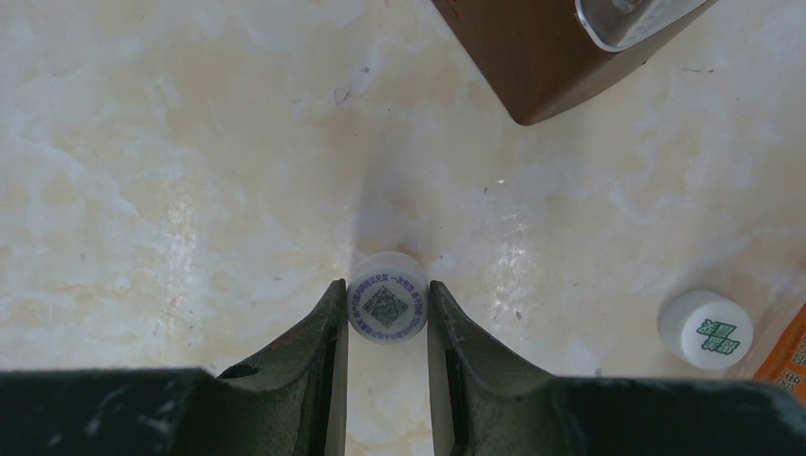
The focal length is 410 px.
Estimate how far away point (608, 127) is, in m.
0.161
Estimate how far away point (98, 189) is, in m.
0.166
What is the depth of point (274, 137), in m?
0.162
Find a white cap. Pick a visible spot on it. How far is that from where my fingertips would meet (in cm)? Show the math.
Where the fingertips would meet: pixel (392, 287), depth ≈ 14.9 cm
White cap: pixel (706, 325), depth ≈ 16.0 cm
Ahead = object depth - fingertip depth = 16.0 - 14.9 = 1.1 cm
Right of the fingertips ≈ 12.3 cm
Down from the fingertips ≈ 1.7 cm
Straight-line distance = √(ahead² + right² + down²) = √(1.1² + 12.3² + 1.7²) = 12.5 cm
